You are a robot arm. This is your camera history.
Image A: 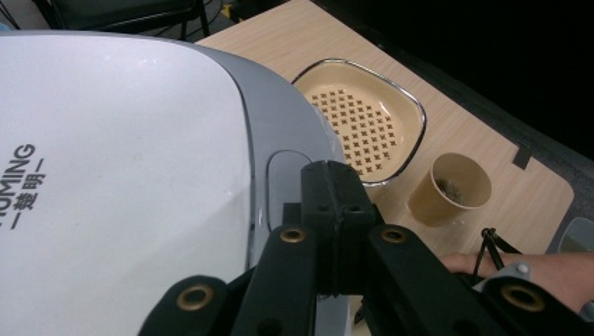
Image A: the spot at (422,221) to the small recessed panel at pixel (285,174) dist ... 33 cm.
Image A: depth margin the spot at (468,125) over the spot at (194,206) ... 39 cm.
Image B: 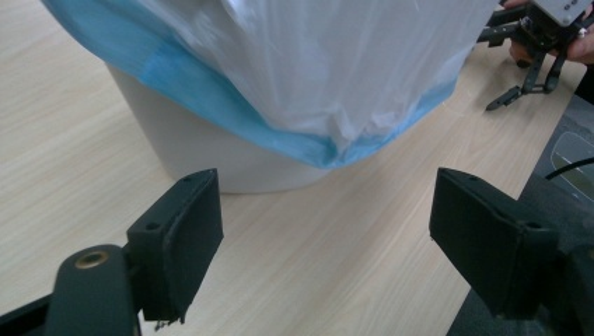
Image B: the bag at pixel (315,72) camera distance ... 12 cm.
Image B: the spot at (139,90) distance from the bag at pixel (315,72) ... 10 cm.
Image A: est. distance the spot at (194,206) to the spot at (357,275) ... 6 cm.
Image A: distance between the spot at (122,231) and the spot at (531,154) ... 58 cm.
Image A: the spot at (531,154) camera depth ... 48 cm.
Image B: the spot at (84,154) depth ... 28 cm.
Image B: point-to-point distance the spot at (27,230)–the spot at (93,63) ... 18 cm.
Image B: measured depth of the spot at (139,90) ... 16 cm.
